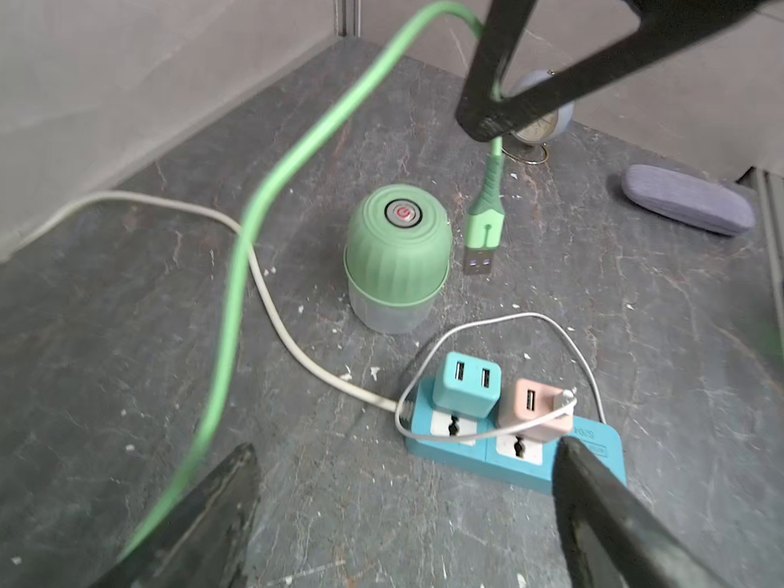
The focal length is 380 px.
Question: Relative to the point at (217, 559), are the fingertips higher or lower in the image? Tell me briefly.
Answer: In the image, the fingertips appear higher than the point at (217, 559).

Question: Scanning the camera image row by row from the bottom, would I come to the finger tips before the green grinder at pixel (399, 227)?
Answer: Yes.

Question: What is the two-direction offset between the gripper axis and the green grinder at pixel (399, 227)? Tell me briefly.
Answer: Shift 0.6 centimetres left and 2.7 centimetres down.

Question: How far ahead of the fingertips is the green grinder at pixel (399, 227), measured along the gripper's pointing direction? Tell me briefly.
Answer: 19.8 centimetres.

